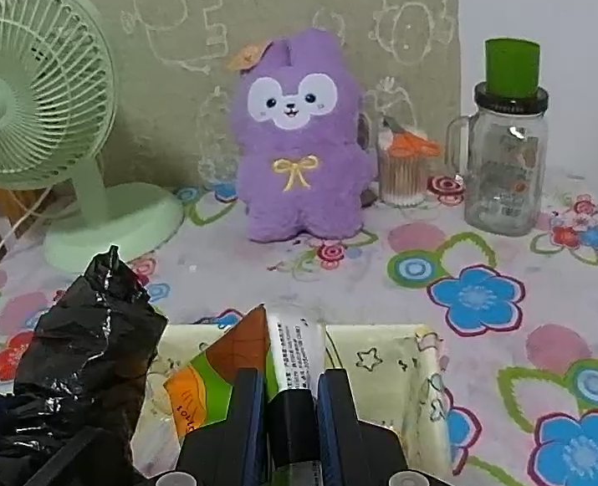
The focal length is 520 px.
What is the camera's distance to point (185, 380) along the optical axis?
5.83 inches

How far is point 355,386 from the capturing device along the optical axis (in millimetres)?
277

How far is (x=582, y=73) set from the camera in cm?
52.7

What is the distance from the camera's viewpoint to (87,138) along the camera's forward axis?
17.19 inches

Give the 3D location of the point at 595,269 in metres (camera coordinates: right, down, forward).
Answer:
(0.279, 0.024, 0.428)

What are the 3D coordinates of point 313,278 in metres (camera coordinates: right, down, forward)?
(0.013, 0.032, 0.471)

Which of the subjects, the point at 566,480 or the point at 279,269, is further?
the point at 279,269

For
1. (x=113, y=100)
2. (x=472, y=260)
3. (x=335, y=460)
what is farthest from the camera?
(x=472, y=260)

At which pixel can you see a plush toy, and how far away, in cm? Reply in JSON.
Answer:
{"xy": [298, 143], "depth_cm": 49.3}

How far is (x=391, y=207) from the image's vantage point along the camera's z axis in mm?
561

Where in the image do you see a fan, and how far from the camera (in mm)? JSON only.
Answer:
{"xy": [17, 118], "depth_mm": 387}

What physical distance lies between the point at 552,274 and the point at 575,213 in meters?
0.124

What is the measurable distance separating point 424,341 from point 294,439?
15.6 cm

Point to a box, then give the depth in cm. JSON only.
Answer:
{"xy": [427, 394], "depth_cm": 22.4}

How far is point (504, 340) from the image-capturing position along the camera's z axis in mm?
374

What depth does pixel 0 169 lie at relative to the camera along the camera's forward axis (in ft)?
1.383

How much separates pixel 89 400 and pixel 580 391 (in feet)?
1.080

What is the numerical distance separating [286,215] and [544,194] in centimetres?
30.4

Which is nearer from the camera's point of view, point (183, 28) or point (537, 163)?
point (537, 163)

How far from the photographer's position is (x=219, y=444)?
0.300 feet

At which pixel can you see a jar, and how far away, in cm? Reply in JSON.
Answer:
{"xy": [507, 160], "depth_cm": 45.2}
